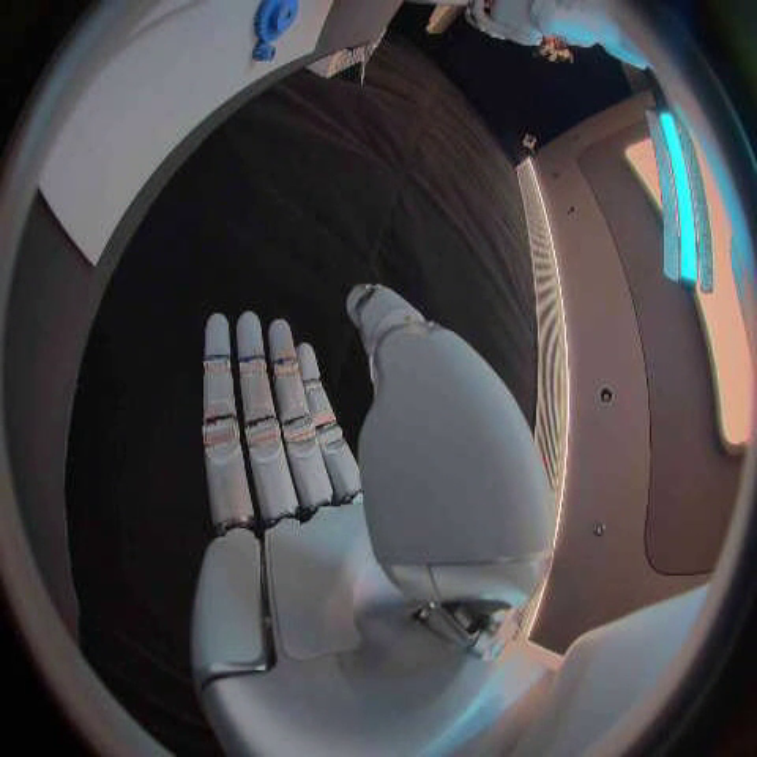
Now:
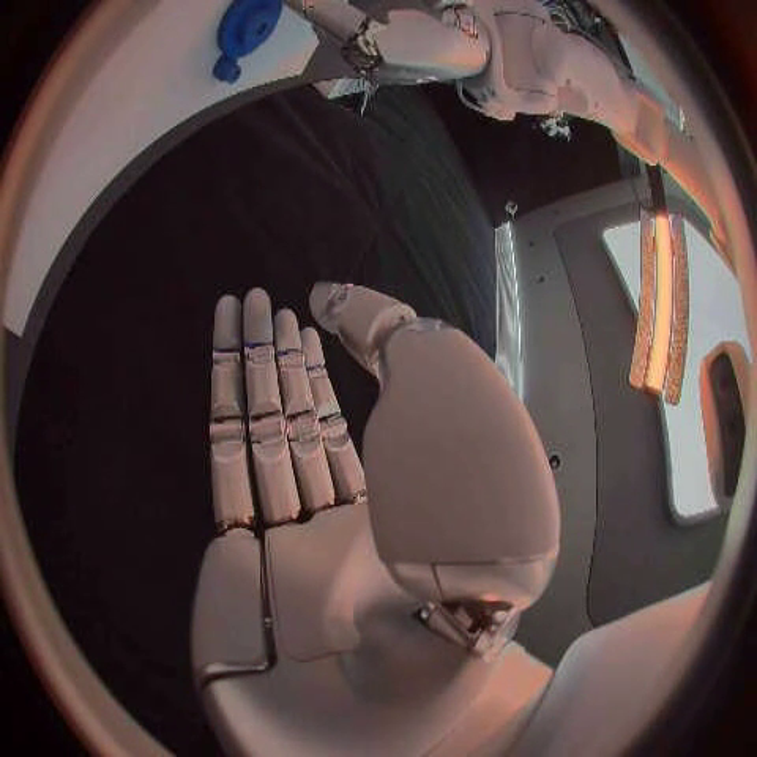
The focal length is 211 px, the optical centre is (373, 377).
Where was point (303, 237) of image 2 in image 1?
[333, 202]
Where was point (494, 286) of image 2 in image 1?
[524, 224]
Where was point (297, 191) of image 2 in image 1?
[319, 164]
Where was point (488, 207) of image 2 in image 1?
[505, 146]
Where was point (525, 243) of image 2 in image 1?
[550, 176]
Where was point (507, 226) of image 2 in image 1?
[528, 161]
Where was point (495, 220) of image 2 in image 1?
[515, 157]
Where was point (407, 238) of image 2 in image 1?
[430, 188]
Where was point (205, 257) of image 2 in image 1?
[247, 237]
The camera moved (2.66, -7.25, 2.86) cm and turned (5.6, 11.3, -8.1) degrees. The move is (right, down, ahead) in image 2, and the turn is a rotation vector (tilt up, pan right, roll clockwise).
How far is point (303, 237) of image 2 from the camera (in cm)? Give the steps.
Match in image 1: (333, 202)
Lens distortion: too large to triangulate
Depth: about 56.8 cm
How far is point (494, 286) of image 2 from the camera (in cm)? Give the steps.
Match in image 1: (524, 224)
Lens distortion: too large to triangulate
Depth: about 193.6 cm
